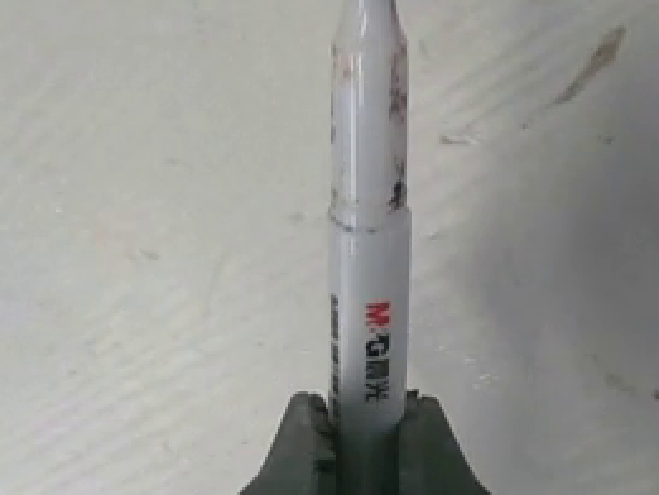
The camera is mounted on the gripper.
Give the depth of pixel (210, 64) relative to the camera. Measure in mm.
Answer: 183 mm.
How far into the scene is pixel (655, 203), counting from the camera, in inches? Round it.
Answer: 6 in.
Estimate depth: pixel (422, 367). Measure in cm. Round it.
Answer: 18 cm.
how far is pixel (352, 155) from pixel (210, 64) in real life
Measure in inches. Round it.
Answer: 3 in.
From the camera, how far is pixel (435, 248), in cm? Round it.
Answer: 18 cm.
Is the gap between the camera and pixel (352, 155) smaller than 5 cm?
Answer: No.
